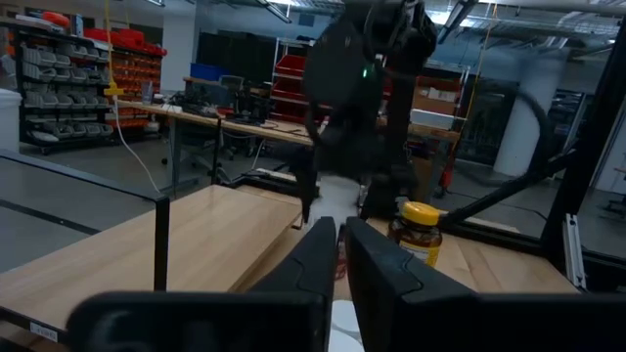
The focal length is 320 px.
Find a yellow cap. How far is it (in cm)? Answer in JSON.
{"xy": [421, 213], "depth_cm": 40.9}
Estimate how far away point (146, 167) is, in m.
3.340
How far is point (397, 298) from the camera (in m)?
0.061
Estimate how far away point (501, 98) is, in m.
4.307
